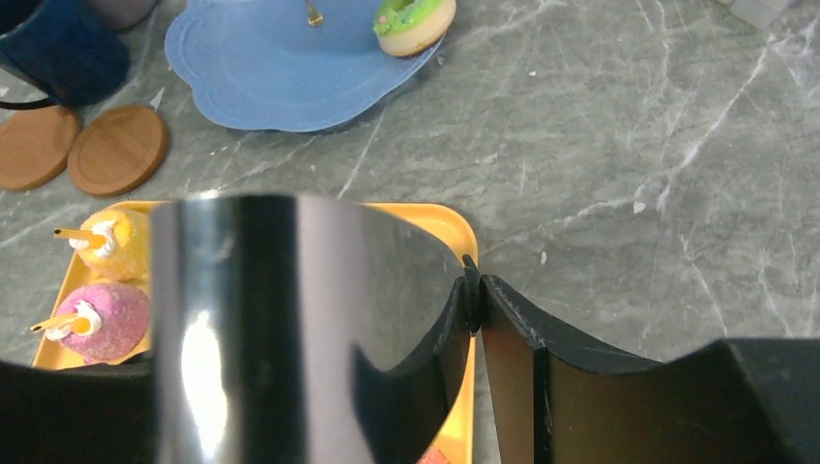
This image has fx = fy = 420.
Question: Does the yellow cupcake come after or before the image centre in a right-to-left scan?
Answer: after

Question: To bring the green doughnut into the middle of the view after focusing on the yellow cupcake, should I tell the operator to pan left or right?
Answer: right

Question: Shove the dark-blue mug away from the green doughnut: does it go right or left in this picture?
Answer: left

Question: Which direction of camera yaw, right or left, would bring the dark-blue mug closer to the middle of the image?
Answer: left

